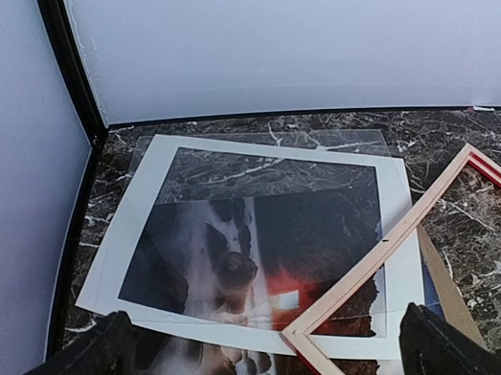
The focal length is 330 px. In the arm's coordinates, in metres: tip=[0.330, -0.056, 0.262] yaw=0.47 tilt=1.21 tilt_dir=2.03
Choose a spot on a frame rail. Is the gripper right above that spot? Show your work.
Frame rail: at (384, 243)
Spot straight below the gripper: below the image
Gap right in the image ≈ 0.147 m
Gap up in the image ≈ 0.159 m
Image right, in the arm's axes = (cos(yaw), sin(yaw)) = (cos(0.47), sin(0.47)) = (0.892, 0.453)
Image up, in the arm's axes = (-sin(yaw), cos(yaw)) = (-0.453, 0.892)
Move = gap right × image right + gap up × image up = 0.147 × (0.892, 0.453) + 0.159 × (-0.453, 0.892) = (0.059, 0.208) m
Goal = tip + move = (0.330, -0.056) + (0.059, 0.208) = (0.389, 0.152) m
Distance to move = √(0.059² + 0.208²) = 0.216 m
Lined up (within 0.02 m)? 0.216 ≥ 0.02, so no
